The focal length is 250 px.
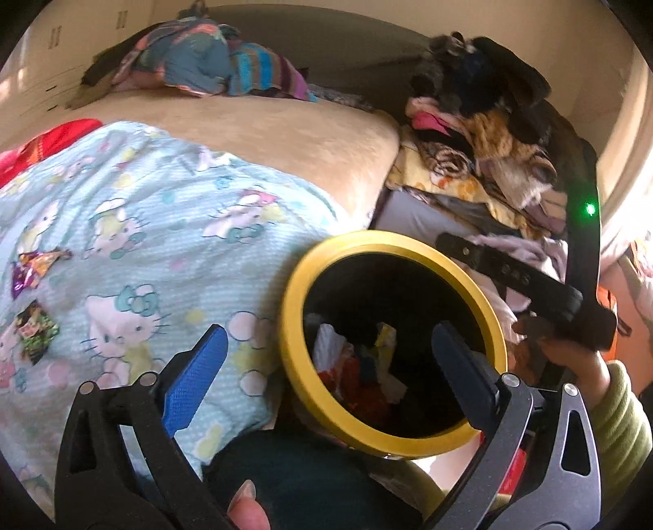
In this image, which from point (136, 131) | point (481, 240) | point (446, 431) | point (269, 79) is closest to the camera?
point (446, 431)

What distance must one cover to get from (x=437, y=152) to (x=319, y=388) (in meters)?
0.912

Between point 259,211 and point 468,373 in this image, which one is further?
point 259,211

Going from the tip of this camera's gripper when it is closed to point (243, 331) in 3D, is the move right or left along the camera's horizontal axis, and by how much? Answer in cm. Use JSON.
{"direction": "left", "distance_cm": 7.2}

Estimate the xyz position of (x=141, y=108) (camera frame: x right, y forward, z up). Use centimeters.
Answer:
(-69.7, 61.7, 56.9)

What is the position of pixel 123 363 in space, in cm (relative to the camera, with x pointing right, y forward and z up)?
(-16.9, 14.4, -8.7)

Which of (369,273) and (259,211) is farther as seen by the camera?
(369,273)

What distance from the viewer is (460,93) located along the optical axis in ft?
2.235

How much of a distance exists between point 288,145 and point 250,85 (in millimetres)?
577

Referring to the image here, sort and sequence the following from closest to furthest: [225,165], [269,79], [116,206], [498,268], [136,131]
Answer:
1. [498,268]
2. [116,206]
3. [225,165]
4. [136,131]
5. [269,79]

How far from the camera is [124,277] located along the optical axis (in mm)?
187

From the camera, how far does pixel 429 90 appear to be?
29.33 inches

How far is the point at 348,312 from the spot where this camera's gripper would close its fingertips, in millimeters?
288

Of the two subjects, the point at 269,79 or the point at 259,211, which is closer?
the point at 259,211

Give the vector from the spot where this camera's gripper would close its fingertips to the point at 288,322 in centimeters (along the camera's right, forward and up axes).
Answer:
(-3.1, 7.2, -1.7)

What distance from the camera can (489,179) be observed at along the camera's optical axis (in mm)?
823

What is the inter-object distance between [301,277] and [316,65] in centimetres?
151.6

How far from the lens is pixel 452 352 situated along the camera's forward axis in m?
0.088

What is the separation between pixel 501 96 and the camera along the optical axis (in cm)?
62.7

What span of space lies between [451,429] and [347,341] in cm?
26.5

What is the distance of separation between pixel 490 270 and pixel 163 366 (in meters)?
0.246

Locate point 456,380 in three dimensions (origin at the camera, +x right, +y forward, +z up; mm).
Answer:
(52, 82, -48)

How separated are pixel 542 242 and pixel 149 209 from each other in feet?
3.287

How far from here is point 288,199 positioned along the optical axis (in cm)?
35.2

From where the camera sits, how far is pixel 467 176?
0.831 m

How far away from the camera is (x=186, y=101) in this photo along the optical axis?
711 millimetres

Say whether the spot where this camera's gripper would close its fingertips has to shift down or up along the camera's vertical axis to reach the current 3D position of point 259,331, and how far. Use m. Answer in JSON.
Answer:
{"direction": "down", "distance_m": 0.030}
